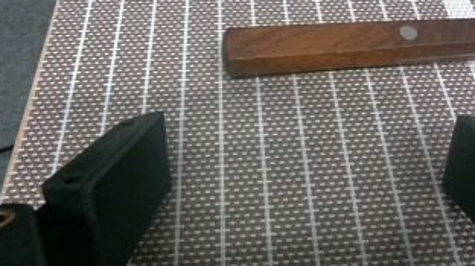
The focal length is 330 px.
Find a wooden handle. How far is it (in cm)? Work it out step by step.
Position in the image: (291, 47)
Edges: (367, 22), (369, 66)
Span in the image = √((369 - 367)² + (66 - 22)²) = 44 px
Physical span ≈ 1.5 cm
Depth = focal length · physical span / span in the image = 330 · 1.5 / 44 = 11.2 cm
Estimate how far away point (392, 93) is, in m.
0.114
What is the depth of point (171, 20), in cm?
12.7
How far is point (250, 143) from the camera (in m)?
0.106
